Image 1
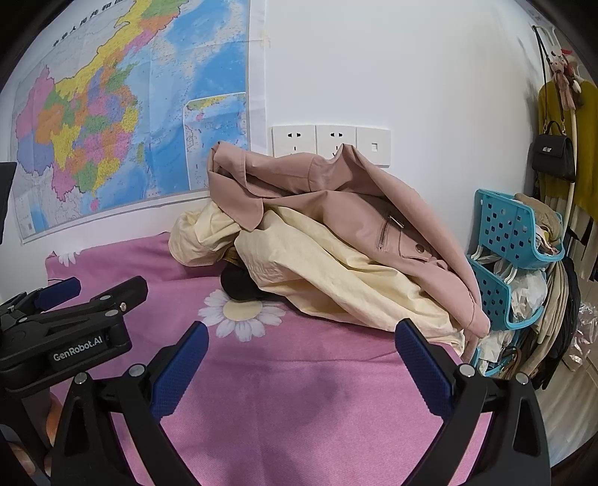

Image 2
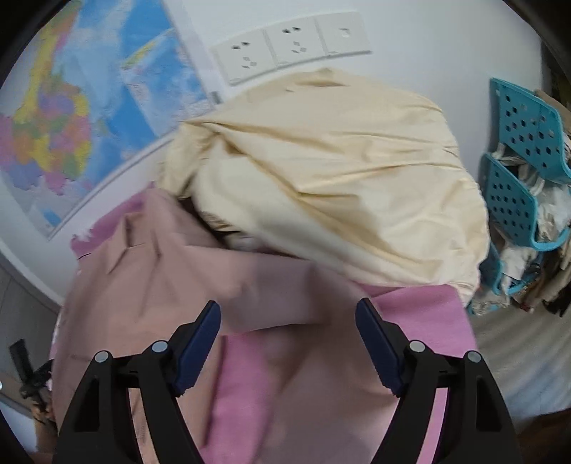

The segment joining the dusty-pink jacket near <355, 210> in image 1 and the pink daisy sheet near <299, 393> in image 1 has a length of 22.3 centimeters.
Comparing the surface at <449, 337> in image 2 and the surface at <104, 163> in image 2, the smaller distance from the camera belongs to the surface at <449, 337> in image 2.
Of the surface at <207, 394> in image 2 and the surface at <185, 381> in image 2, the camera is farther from the surface at <207, 394> in image 2.
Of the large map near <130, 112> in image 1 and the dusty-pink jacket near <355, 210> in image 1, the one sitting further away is the large map.
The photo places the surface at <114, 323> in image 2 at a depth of 23.8 centimeters.
